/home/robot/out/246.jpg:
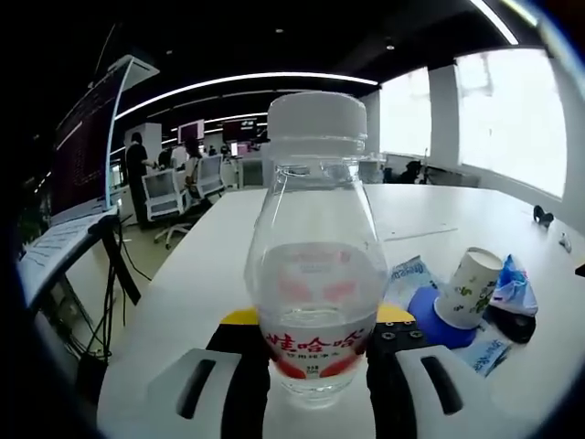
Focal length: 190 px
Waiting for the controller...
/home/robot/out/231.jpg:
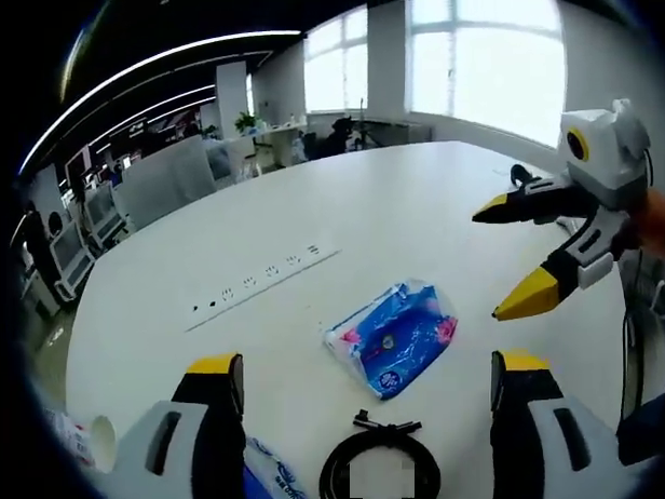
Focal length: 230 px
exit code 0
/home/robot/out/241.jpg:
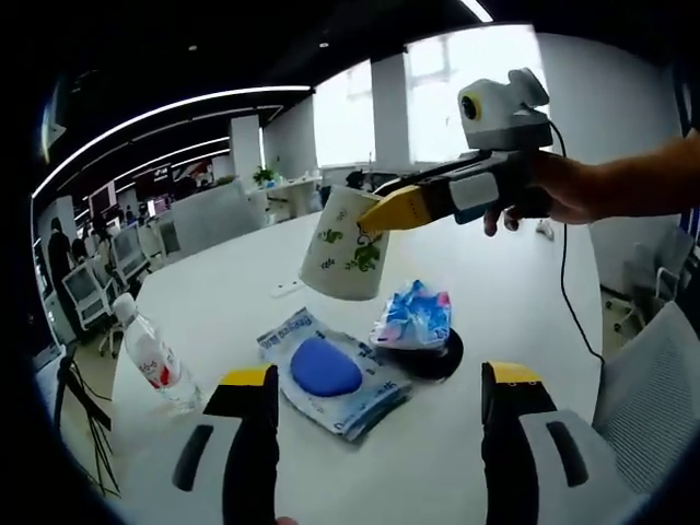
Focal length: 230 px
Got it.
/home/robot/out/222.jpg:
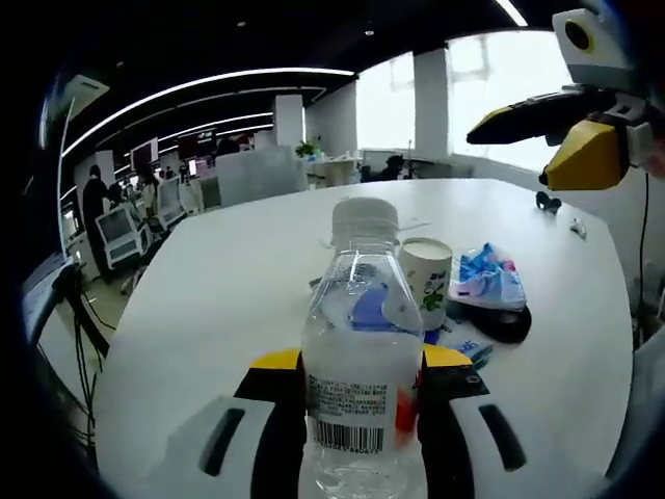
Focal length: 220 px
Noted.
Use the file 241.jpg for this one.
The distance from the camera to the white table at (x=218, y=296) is 0.463 metres.
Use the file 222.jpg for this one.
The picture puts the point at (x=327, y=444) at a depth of 0.068 metres.
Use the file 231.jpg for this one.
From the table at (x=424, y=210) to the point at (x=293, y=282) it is 0.348 metres.
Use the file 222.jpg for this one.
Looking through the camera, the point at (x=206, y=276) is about 0.337 metres away.
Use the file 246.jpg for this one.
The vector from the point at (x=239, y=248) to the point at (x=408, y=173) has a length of 2.542 metres.
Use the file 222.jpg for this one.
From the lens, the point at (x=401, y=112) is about 2.930 metres away.
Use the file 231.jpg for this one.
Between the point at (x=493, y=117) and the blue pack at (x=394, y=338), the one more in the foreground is the blue pack at (x=394, y=338).
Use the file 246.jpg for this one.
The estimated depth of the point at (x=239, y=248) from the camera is 0.371 metres.
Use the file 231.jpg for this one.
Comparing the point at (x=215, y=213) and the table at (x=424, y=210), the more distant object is the point at (x=215, y=213).
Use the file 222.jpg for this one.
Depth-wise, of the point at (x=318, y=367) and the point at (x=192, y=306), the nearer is the point at (x=318, y=367).
